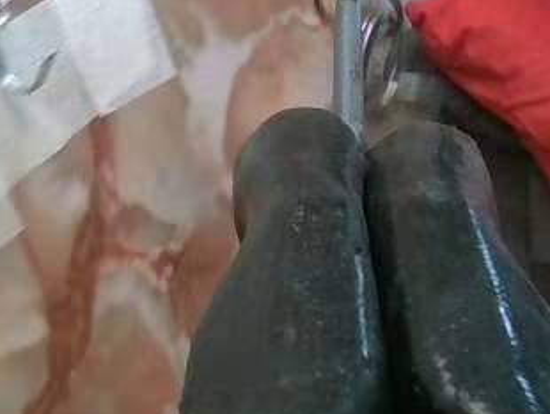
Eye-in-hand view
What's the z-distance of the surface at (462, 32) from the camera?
Approximately 857 millimetres.
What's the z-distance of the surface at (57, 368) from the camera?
Approximately 205 millimetres.
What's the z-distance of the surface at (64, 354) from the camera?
Approximately 206 millimetres.
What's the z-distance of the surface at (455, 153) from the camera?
Approximately 87 millimetres.
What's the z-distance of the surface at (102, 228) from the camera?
Approximately 212 millimetres.
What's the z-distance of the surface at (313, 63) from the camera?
Approximately 295 millimetres.
